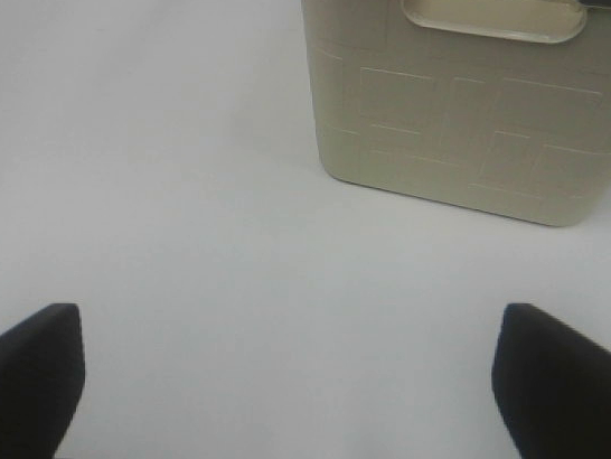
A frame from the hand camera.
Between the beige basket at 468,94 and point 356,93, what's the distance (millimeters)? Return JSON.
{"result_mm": 72}

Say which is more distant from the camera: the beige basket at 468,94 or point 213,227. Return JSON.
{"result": "point 213,227"}

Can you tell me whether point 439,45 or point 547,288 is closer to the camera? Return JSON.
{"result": "point 439,45"}

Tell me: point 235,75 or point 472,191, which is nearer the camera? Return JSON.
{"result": "point 472,191"}

